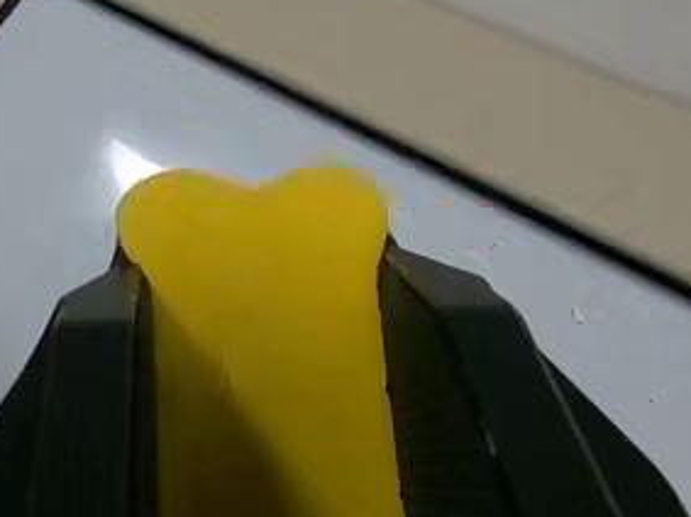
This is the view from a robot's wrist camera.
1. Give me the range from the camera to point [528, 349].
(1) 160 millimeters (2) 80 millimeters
2
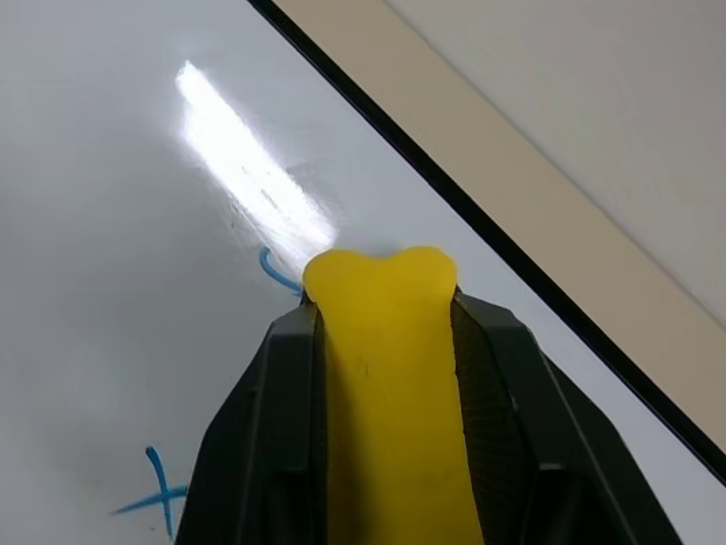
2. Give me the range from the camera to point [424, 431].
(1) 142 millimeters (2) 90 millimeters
2
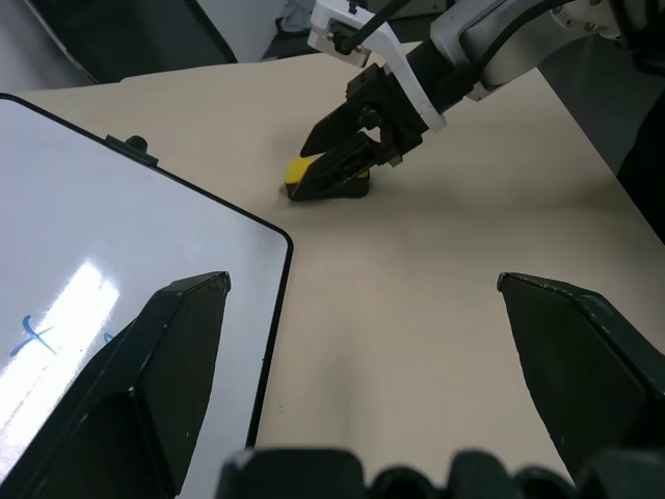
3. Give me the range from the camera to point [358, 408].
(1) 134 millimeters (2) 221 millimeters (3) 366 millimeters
2
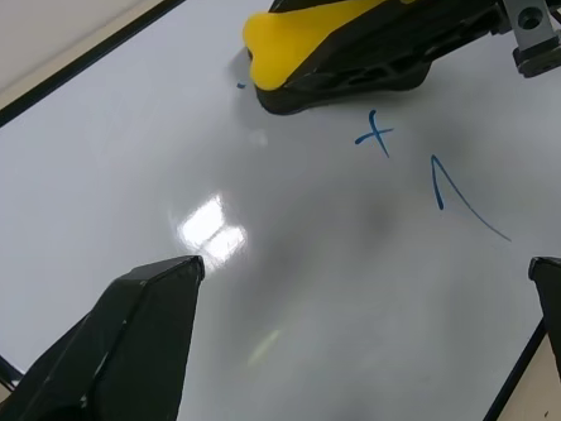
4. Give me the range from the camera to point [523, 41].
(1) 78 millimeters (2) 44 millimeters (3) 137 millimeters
3
